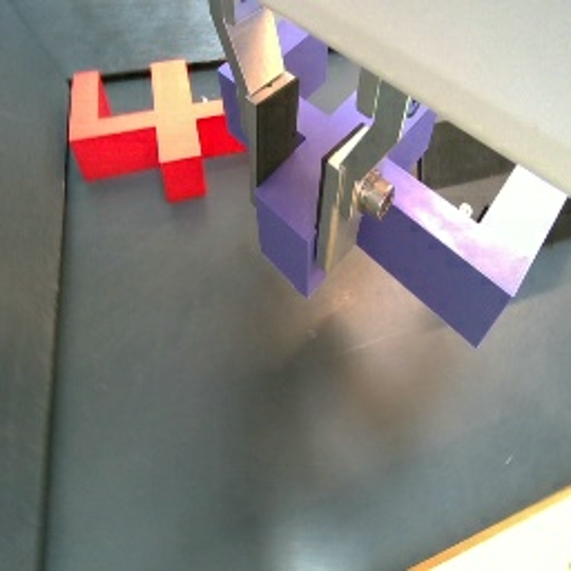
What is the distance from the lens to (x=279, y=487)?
0.187 m

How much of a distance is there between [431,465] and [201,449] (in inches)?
5.12

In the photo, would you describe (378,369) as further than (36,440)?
Yes

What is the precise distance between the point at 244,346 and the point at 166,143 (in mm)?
129

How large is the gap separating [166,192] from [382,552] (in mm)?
228

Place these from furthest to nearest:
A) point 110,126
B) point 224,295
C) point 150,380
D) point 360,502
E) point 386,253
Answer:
point 110,126 > point 224,295 > point 150,380 > point 360,502 > point 386,253

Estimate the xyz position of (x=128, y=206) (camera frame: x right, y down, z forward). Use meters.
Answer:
(-0.116, -0.047, 0.268)

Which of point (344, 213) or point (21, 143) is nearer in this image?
point (344, 213)

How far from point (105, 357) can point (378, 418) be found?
0.549ft

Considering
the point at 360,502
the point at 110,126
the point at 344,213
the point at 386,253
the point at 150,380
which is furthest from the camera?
the point at 110,126

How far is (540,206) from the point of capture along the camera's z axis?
143 mm

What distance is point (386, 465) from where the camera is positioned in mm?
196

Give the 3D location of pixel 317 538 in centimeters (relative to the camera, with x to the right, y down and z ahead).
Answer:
(2.0, 9.6, 17.8)

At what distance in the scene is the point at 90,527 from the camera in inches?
6.83

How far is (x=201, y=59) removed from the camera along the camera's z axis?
1.141ft

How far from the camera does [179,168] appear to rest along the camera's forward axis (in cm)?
25.6

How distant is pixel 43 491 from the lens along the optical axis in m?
0.171

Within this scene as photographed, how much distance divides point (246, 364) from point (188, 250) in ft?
0.263

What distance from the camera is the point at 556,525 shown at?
137mm

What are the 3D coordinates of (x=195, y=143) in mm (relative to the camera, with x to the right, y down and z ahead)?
(-62, -80, 259)

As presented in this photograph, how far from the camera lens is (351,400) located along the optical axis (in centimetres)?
21.1
